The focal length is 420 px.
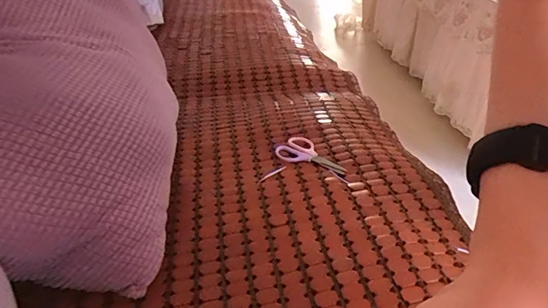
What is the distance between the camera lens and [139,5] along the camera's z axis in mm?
992

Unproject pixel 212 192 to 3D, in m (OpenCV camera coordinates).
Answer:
(-0.082, 0.052, 0.577)

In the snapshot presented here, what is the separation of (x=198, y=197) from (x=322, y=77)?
0.445 metres

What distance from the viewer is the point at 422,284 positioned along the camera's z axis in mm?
425

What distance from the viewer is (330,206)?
1.747 ft

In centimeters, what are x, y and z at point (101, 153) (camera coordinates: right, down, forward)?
(-17.4, 0.0, 44.5)

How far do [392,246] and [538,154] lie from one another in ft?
0.884

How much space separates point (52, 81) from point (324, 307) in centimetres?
36.4

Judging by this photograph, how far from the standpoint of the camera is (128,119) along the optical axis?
1.612 ft

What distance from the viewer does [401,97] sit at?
218.9 cm

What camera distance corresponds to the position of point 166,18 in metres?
1.168

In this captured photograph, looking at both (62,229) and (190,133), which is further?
(190,133)

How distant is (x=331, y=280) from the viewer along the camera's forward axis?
437 mm

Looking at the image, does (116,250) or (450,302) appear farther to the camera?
(116,250)

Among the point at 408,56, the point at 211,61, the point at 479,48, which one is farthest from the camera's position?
the point at 408,56

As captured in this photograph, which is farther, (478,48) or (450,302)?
(478,48)

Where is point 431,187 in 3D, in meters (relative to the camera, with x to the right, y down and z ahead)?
(0.214, 0.045, 0.555)

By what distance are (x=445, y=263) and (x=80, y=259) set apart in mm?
374

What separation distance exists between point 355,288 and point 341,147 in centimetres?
26.4

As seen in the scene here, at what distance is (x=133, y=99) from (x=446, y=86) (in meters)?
1.088

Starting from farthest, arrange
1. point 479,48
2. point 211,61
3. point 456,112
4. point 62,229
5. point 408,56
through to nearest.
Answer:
point 408,56
point 456,112
point 479,48
point 211,61
point 62,229

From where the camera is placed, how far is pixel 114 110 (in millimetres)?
487

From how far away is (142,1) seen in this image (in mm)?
1022
